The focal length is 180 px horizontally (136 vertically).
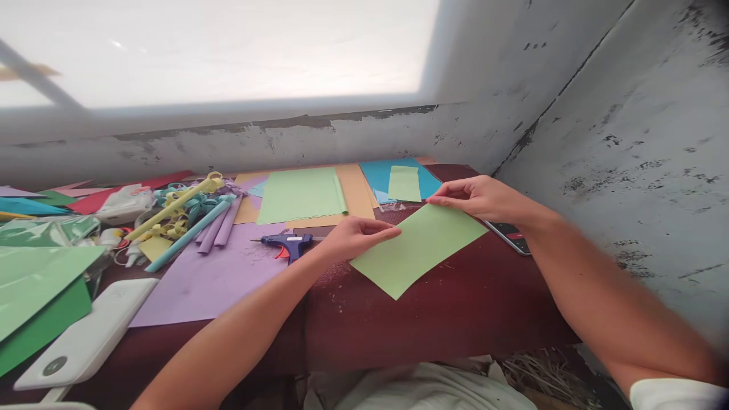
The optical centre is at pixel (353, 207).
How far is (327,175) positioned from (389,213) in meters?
0.28

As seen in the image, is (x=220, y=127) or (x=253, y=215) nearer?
(x=253, y=215)

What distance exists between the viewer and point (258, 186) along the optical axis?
55.9 centimetres

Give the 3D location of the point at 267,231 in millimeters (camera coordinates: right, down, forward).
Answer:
(-197, 74, 413)

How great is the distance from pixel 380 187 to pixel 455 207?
271 mm

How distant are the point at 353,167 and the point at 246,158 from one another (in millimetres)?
395

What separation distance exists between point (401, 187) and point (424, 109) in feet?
1.22

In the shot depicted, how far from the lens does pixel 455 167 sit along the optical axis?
24.09 inches

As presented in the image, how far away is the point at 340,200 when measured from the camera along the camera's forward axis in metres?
0.48

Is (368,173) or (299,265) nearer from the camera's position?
(299,265)

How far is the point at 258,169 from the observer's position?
2.314 ft

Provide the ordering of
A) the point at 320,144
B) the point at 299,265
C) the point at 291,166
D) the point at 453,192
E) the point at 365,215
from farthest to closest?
the point at 291,166
the point at 320,144
the point at 365,215
the point at 453,192
the point at 299,265

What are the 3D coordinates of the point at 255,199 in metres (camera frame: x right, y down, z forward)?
(-0.276, -0.030, 0.510)

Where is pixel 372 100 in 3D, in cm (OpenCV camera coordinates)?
(5.6, -41.9, 53.5)

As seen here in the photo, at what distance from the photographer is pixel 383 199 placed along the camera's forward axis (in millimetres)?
474

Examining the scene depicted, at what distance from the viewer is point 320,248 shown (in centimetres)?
26.0

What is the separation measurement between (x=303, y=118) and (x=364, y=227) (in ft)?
1.69

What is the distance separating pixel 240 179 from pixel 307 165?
24.3 cm

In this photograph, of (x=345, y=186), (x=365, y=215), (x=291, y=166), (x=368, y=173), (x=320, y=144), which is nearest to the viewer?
(x=365, y=215)

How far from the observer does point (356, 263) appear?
0.30 metres

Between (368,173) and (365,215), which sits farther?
(368,173)

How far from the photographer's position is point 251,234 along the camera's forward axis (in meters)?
0.41

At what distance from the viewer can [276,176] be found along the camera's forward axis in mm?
608
